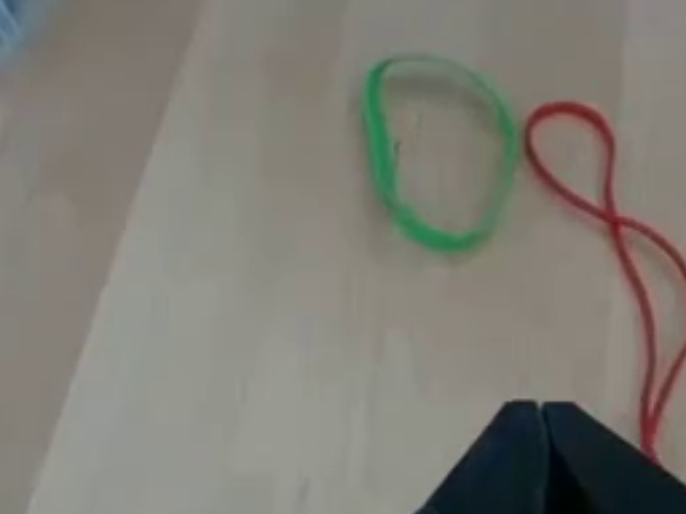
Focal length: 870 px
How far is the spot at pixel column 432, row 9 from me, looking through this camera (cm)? 29.1 cm
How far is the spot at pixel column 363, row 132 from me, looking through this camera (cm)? 26.9 cm
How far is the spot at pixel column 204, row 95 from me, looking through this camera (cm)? 28.2 cm
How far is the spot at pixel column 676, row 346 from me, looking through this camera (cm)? 22.5 cm
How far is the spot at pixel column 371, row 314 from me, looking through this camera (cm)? 23.9 cm
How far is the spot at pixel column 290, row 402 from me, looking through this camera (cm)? 22.9 cm
